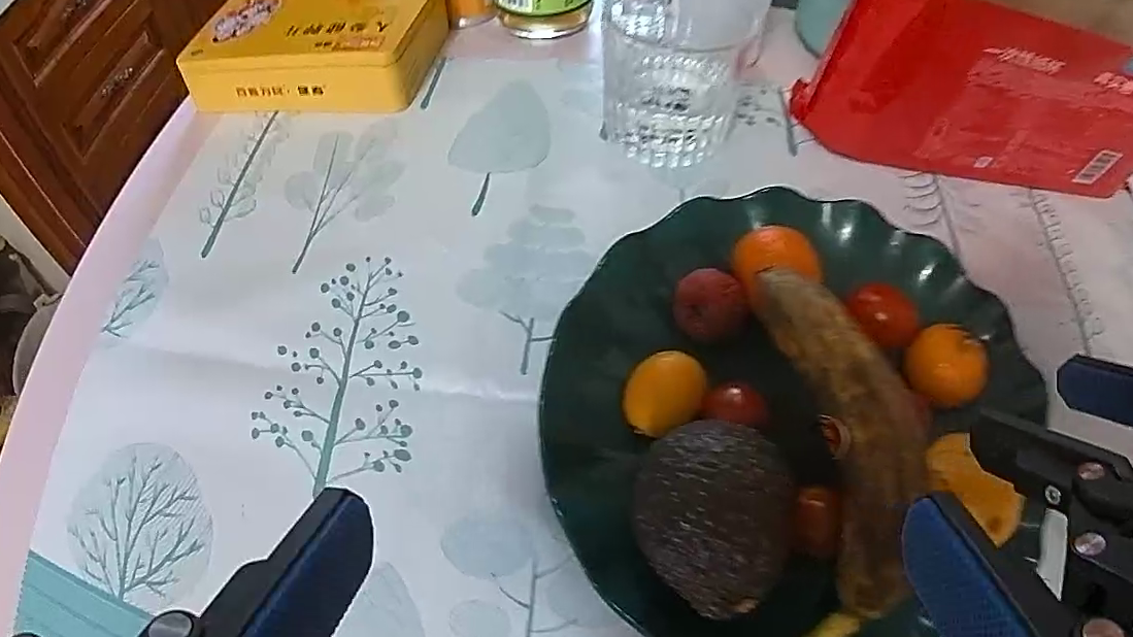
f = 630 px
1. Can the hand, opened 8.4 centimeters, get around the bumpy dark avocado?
Yes
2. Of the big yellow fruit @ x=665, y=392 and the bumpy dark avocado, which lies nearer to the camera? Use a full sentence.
Of the big yellow fruit @ x=665, y=392 and the bumpy dark avocado, the shallower in depth is the bumpy dark avocado.
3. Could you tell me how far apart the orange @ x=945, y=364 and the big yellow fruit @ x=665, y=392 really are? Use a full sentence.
The estimated distance from the big yellow fruit @ x=665, y=392 to the orange @ x=945, y=364 is 13.1 centimeters.
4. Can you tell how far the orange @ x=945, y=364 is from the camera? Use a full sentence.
Measured from the camera, the orange @ x=945, y=364 is 26.4 centimeters away.
